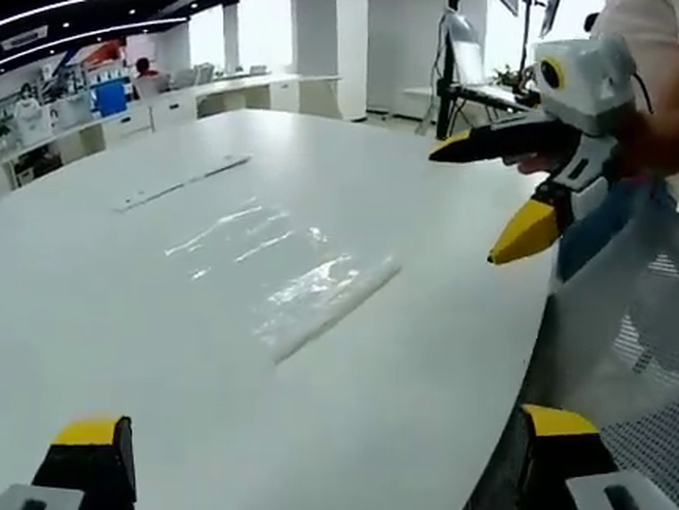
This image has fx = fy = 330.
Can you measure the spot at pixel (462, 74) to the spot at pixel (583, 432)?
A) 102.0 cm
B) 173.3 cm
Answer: A
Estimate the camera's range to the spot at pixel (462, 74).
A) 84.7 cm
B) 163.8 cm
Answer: A
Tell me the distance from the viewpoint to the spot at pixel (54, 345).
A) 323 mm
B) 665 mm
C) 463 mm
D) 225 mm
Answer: D
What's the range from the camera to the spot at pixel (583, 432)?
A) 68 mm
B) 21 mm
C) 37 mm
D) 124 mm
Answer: A
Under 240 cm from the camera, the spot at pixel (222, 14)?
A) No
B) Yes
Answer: A
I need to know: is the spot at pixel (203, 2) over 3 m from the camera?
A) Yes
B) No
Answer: A
